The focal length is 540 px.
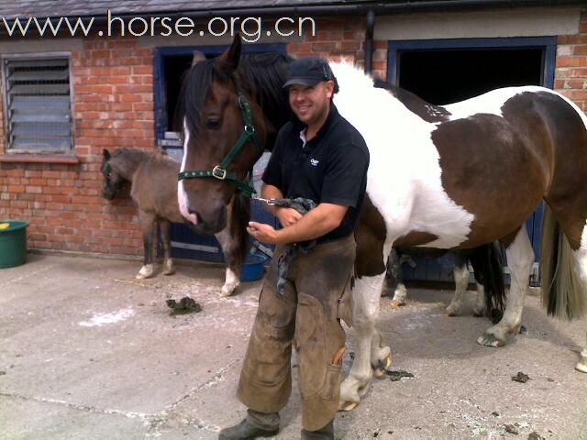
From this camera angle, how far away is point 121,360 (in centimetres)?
388

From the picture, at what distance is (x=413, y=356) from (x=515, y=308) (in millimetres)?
889

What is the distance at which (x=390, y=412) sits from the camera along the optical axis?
10.2 ft

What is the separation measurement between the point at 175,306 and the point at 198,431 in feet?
6.81

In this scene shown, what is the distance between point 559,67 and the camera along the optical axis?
16.3 feet

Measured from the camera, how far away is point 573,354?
3953 mm

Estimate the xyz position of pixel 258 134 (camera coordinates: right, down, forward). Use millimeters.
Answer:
(-181, -439, 2775)

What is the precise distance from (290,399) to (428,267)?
9.06 ft

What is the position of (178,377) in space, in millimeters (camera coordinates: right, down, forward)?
(-762, 1041, 3592)

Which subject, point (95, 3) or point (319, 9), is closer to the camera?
point (319, 9)

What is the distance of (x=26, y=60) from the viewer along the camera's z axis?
6785mm

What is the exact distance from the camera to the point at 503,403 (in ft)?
10.5

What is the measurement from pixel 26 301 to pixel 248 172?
11.4 feet

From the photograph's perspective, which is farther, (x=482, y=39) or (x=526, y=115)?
(x=482, y=39)

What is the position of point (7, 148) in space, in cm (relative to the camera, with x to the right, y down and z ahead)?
(-370, -93, 702)

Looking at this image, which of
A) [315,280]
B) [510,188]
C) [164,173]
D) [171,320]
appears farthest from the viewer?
[164,173]

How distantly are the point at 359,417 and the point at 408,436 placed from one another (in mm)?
309

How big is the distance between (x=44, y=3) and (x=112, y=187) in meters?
2.81

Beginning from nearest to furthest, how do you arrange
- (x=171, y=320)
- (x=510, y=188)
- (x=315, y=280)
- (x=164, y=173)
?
(x=315, y=280), (x=510, y=188), (x=171, y=320), (x=164, y=173)

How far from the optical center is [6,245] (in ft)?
20.8

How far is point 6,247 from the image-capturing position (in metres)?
6.34

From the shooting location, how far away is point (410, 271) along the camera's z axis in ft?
18.5

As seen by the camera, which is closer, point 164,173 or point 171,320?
point 171,320
